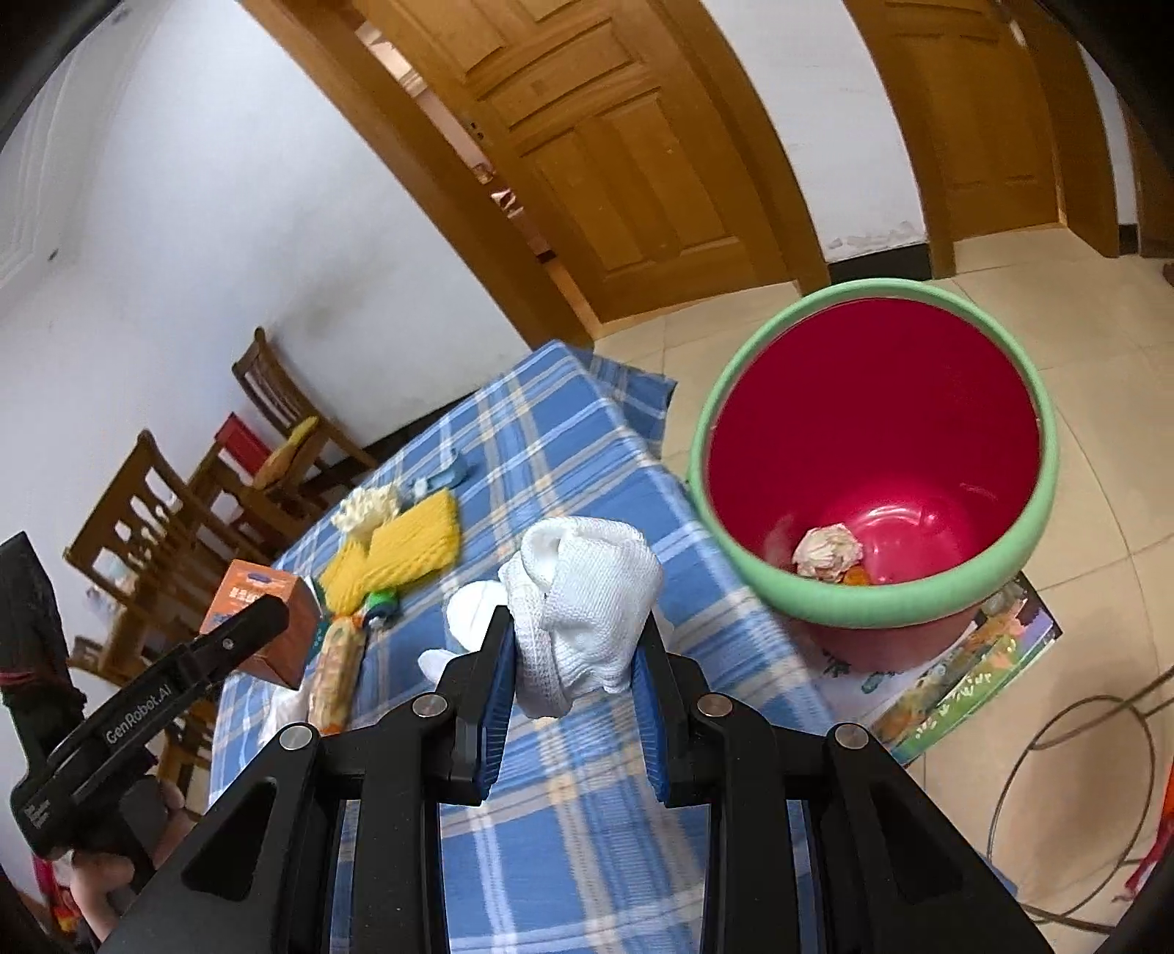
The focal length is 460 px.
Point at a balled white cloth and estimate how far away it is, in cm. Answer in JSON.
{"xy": [580, 581], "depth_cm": 10.3}
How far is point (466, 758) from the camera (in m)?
0.066
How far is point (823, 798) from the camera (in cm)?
5.7
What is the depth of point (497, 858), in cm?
15.3
